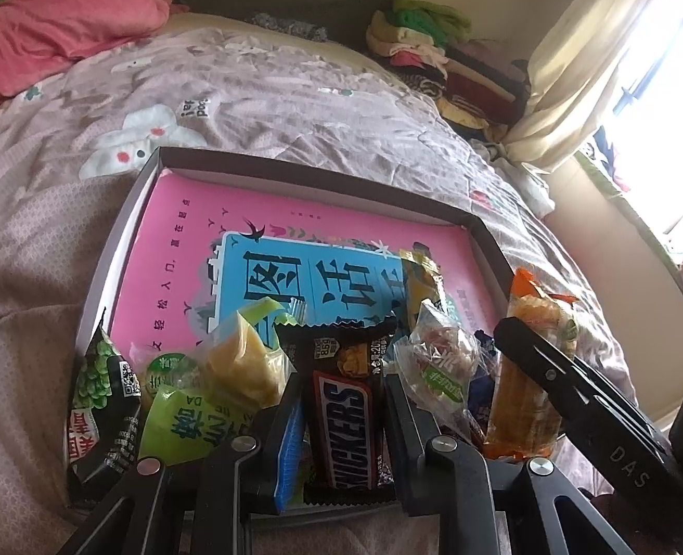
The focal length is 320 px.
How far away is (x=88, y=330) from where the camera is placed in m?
0.107

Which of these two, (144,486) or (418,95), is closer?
(144,486)

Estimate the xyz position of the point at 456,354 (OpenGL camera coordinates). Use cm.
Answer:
(5.5, -3.6, -14.4)

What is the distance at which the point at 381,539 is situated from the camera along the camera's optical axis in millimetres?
114

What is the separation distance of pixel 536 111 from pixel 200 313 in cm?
188.9

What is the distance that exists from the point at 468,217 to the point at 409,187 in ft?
0.338

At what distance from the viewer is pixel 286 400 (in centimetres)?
9.7

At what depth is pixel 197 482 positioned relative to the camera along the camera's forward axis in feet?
0.211

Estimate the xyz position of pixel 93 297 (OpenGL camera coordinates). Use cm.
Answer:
(-11.5, -0.7, -11.6)

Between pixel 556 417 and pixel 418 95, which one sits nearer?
pixel 556 417

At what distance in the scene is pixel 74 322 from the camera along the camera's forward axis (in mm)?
116

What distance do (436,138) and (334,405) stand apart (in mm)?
655

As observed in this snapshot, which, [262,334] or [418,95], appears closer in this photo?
[262,334]

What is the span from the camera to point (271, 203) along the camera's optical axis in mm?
239

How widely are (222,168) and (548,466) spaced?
0.254 meters

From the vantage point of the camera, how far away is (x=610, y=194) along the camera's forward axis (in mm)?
1210

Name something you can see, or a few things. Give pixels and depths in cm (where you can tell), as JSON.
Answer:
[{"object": "green pea packet", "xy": [102, 401], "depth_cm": 8.3}, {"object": "curtain", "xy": [577, 57]}, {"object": "shallow dark box", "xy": [300, 171], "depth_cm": 24.3}, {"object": "clear candy bag", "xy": [440, 365]}, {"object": "grey-pink quilt", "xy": [275, 94], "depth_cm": 44.0}]

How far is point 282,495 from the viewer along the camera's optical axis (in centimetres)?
6.5
